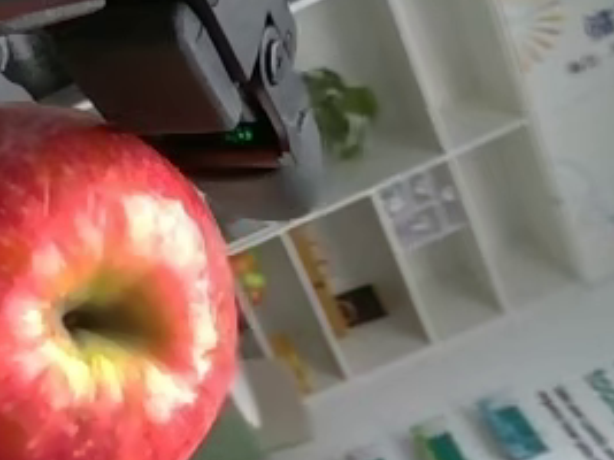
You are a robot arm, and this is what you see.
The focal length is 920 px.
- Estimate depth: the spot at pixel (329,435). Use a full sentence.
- Seen from the camera, the spot at pixel (329,435) lies at a depth of 3.86 m.
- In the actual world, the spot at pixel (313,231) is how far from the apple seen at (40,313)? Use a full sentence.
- The estimated distance from the apple seen at (40,313) to the spot at pixel (313,231) is 4.05 m.
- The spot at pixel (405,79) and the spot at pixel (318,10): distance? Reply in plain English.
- Straight-line distance, the spot at pixel (405,79) to the spot at pixel (318,10): 0.47 m.
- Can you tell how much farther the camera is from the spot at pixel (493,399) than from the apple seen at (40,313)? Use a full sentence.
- Seen from the camera, the spot at pixel (493,399) lies further off than the apple seen at (40,313) by about 3.59 m.
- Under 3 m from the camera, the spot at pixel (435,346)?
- no
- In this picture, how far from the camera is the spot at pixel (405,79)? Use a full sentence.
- The spot at pixel (405,79) appears at a camera distance of 3.92 m.
